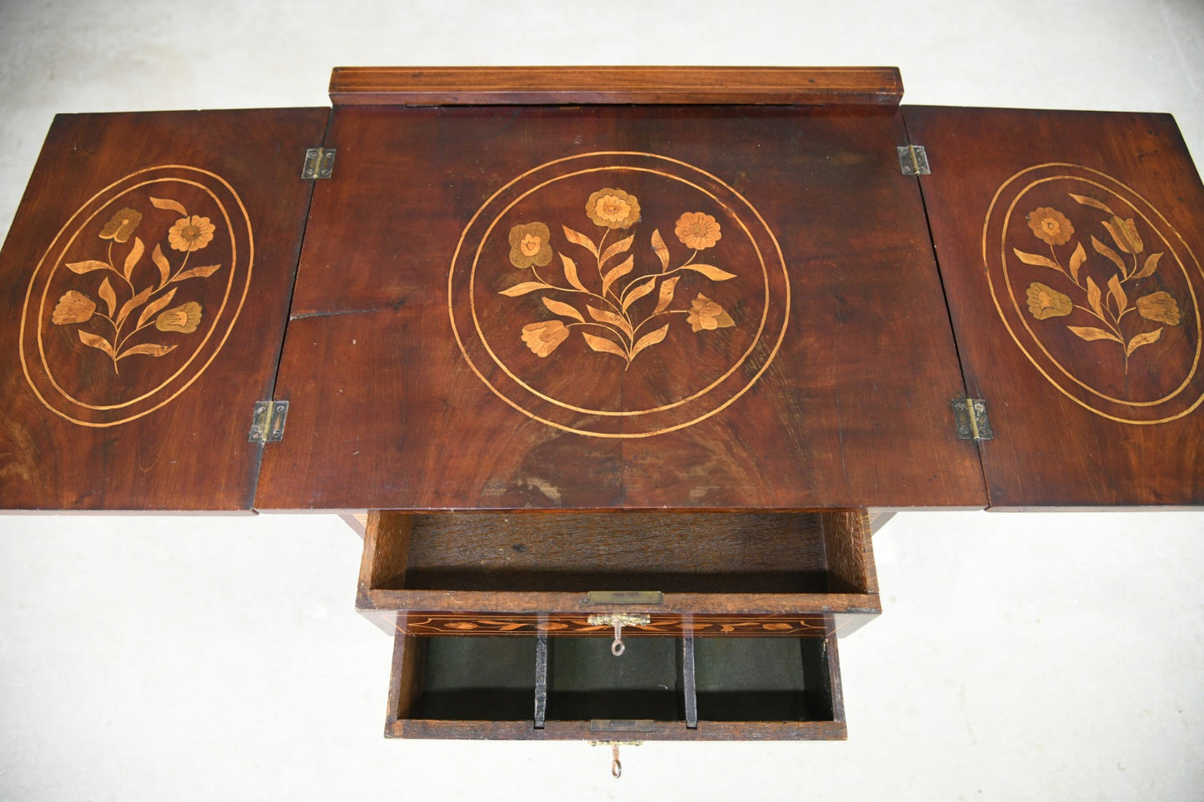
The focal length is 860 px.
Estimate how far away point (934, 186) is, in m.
0.79
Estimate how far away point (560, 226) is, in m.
0.77
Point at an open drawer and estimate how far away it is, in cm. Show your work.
Location: (620, 571)
Opposite edges: (360, 571), (873, 575)
Size in the image = sqrt((873 - 360)^2 + (575 - 571)^2) = 513 px
True size ≈ 52.0 cm
Depth = focal length * true size / size in the image = 860 * 52.0 / 513 = 87.2 cm
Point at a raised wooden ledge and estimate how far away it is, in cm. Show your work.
Location: (609, 86)
Opposite edges: (330, 86), (898, 86)
Size in the image = 898 - 330 = 568 px
True size ≈ 53.8 cm
Depth = focal length * true size / size in the image = 860 * 53.8 / 568 = 81.5 cm
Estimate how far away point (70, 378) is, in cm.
72.5
